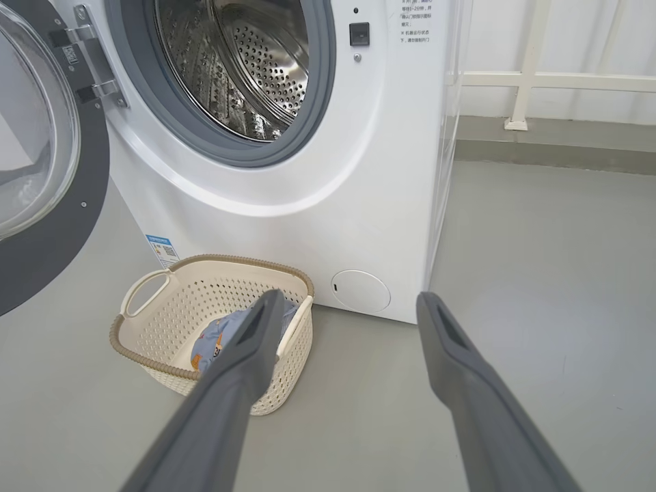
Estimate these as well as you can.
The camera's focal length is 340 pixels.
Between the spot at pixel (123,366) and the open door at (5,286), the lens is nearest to the open door at (5,286).
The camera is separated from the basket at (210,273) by 25 inches.
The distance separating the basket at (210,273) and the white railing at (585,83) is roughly 44 inches.
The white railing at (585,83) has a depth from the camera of 36 inches.
